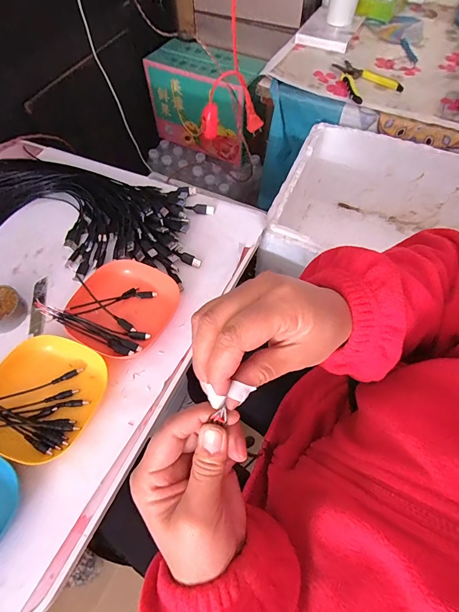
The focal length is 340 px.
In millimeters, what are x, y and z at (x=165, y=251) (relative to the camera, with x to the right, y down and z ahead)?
(-98, -83, 513)

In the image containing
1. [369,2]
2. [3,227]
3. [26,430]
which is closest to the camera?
[26,430]

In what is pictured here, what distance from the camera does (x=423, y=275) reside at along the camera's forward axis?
300 mm

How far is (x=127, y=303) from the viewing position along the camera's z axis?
1.575 ft

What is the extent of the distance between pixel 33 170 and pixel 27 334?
1.075 feet

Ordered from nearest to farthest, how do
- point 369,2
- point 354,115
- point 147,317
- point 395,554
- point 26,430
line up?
point 395,554
point 26,430
point 147,317
point 354,115
point 369,2

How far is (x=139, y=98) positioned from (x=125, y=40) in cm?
14.0

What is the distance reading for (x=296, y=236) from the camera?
22.35 inches

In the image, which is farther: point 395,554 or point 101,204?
point 101,204

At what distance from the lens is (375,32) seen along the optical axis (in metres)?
0.848

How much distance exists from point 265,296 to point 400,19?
1103mm

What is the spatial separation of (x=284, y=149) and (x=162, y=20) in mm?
473

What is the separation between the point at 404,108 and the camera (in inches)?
27.24

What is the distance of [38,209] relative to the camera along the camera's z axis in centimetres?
57.9

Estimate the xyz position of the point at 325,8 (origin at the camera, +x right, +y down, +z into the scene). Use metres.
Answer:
(0.248, -0.772, 0.875)

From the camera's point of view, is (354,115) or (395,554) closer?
(395,554)

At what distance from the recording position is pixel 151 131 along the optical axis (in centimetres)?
108.4

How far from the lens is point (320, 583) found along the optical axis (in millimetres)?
230

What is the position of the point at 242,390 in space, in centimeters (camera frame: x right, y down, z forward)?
(0.8, 5.2, 20.7)

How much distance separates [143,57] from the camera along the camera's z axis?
3.066ft

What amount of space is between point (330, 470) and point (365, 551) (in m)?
0.074

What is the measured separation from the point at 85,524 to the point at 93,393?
0.139 meters
